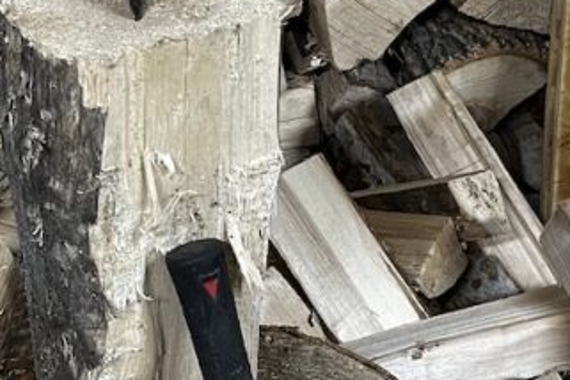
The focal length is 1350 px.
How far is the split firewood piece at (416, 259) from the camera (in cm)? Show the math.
Edges: (379, 209), (438, 300)
Physical size ≈ 18.6 cm
Size in the image = √((438 − 379)² + (300 − 209)²) = 108 px
Depth = focal length × physical size ÷ size in the image = 1350 × 18.6 ÷ 108 = 232.5 cm
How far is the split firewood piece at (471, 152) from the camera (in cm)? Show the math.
Edges: (406, 84), (546, 288)
Physical size ≈ 43.0 cm
Size in the image = √((546 − 406)² + (288 − 84)²) = 247 px
Depth = focal length × physical size ÷ size in the image = 1350 × 43.0 ÷ 247 = 235.0 cm
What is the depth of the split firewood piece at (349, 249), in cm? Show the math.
Edges: (282, 174), (387, 332)
Physical size ≈ 31.0 cm
Size in the image = √((387 − 282)² + (332 − 174)²) = 190 px
Depth = focal length × physical size ÷ size in the image = 1350 × 31.0 ÷ 190 = 220.3 cm
